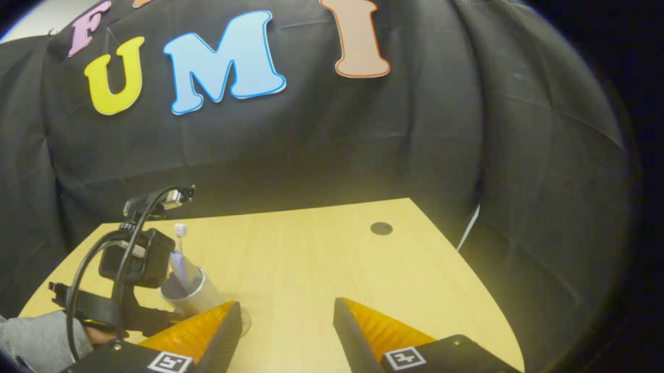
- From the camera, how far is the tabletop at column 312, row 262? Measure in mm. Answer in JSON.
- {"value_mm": 445}
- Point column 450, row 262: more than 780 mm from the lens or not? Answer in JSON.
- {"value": false}
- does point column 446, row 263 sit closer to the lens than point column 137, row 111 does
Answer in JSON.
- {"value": true}
